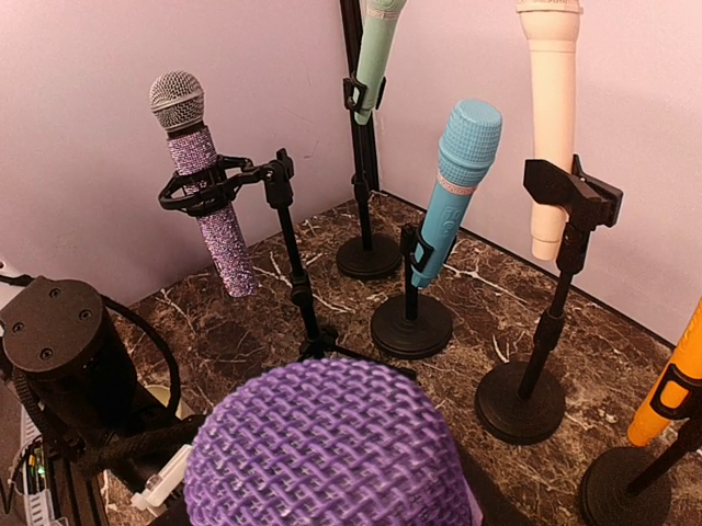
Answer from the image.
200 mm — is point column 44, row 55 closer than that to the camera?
no
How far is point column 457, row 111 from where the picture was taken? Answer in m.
0.242 m
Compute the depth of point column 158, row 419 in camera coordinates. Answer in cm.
18.3 cm
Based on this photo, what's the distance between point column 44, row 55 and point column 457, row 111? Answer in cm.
60.7 cm
